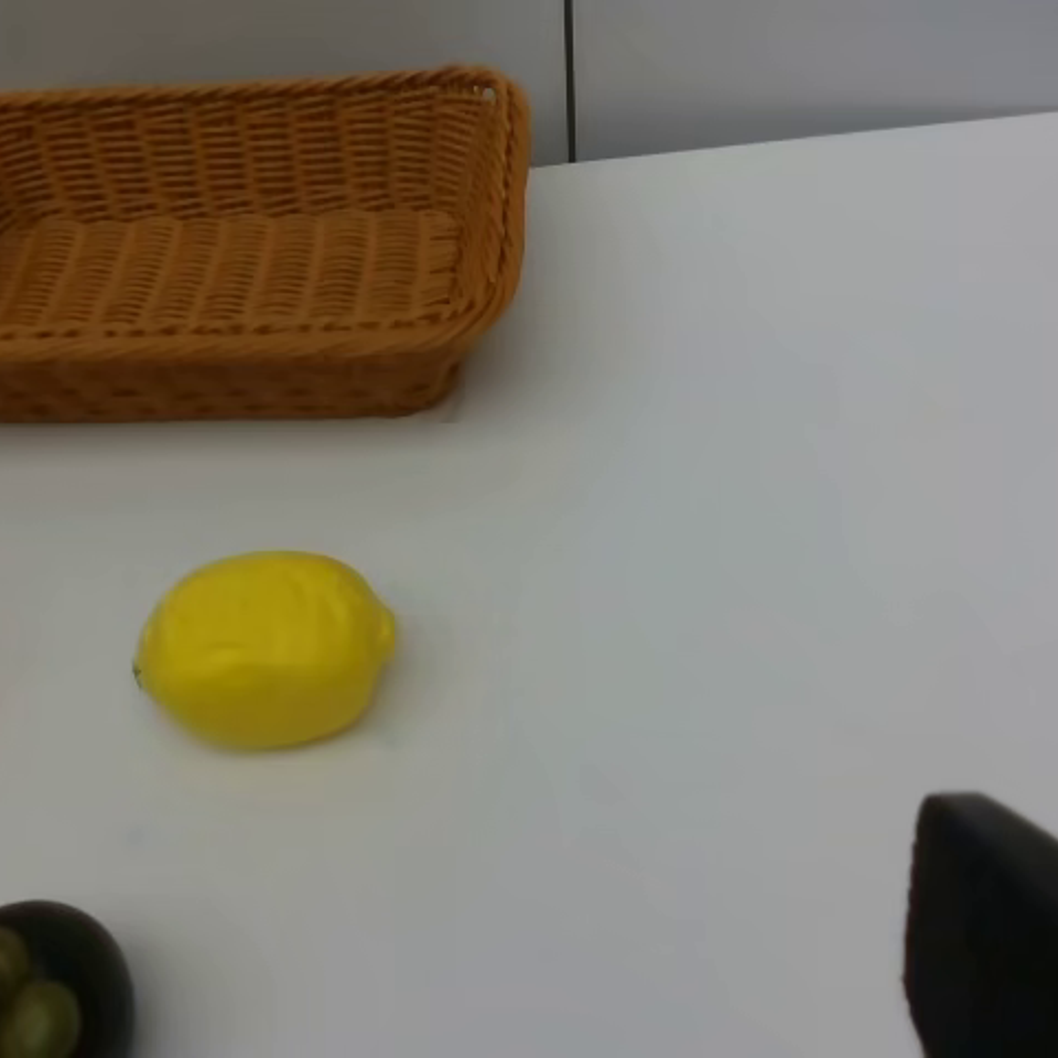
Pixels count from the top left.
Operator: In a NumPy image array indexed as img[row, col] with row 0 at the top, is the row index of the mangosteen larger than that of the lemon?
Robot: yes
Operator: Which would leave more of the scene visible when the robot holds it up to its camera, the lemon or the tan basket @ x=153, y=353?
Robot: the lemon
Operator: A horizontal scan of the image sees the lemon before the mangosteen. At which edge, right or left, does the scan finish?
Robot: left
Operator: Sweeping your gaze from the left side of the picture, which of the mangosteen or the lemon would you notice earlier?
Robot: the mangosteen
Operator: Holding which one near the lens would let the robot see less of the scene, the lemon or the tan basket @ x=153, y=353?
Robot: the tan basket
